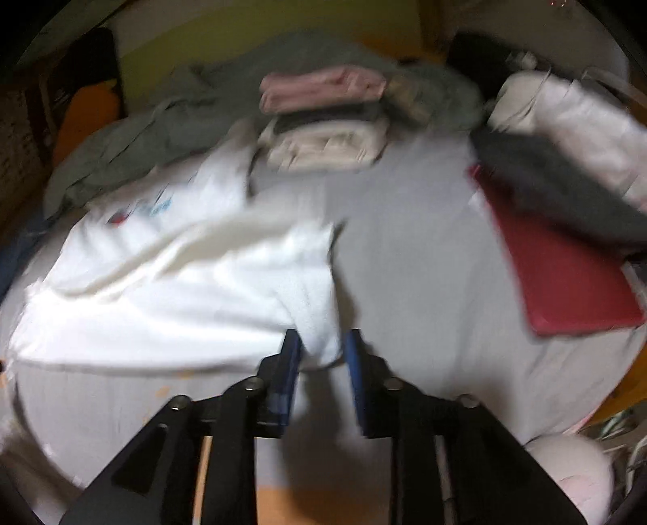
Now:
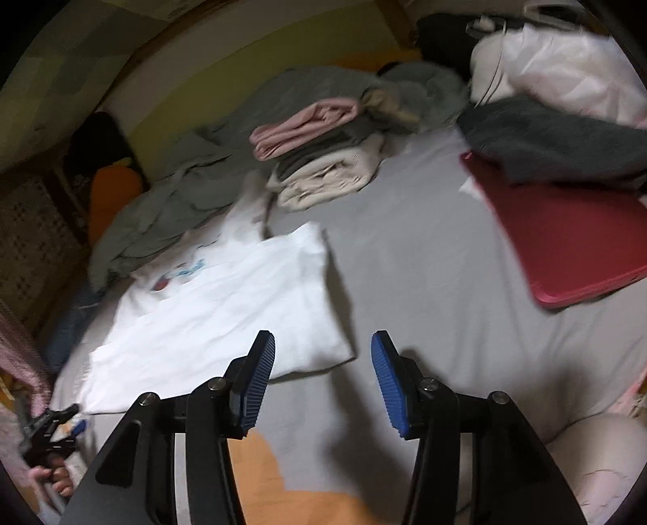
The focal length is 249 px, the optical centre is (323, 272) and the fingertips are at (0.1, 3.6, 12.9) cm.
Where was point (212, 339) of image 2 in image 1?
[178, 298]
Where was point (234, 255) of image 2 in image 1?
[210, 203]
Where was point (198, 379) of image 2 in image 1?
[160, 346]
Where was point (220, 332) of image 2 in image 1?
[188, 292]
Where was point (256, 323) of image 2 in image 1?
[237, 291]
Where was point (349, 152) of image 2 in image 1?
[360, 126]
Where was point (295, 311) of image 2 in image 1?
[287, 287]
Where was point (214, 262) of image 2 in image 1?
[185, 206]
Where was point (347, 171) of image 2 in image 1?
[352, 145]
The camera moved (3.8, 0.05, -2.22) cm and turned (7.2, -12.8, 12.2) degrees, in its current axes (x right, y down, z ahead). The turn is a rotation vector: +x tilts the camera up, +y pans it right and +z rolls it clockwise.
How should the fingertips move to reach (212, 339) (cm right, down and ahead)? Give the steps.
Same point in image 1: (178, 298)
Lens distortion: too large to triangulate
Depth by eye ≈ 21.1 cm
Right of the camera ≈ -10.3 cm
Down from the camera ≈ 6.3 cm
From the fingertips = (right, down, depth) - fingertips = (-10.3, 6.3, 21.1) - (0.1, 3.6, 12.9) = (-10.4, 2.7, 8.2) cm
Between the fingers? no
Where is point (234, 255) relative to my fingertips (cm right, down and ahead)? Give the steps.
Same point in image 1: (210, 203)
Lens distortion: too large to triangulate
Depth by eye ≈ 29.7 cm
Right of the camera ≈ -11.1 cm
Down from the camera ≈ -2.1 cm
From the fingertips = (right, down, depth) - fingertips = (-11.1, -2.1, 29.7) - (0.1, 3.6, 12.9) = (-11.2, -5.7, 16.8) cm
Between the fingers? no
